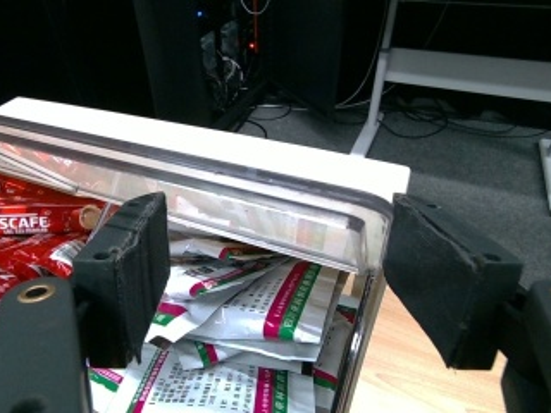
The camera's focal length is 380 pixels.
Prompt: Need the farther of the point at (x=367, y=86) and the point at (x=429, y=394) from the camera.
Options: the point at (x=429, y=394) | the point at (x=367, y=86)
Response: the point at (x=367, y=86)

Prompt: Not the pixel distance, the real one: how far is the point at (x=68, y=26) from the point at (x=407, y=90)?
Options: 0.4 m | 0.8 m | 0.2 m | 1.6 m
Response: 1.6 m

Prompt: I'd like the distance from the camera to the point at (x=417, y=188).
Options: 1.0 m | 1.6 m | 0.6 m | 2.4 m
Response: 1.6 m

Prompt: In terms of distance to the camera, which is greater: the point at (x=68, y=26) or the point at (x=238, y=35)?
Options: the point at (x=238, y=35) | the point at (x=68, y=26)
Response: the point at (x=238, y=35)

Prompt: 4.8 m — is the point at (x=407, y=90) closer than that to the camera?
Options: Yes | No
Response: Yes

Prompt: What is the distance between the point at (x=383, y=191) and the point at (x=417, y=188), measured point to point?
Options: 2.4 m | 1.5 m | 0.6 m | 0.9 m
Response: 1.5 m

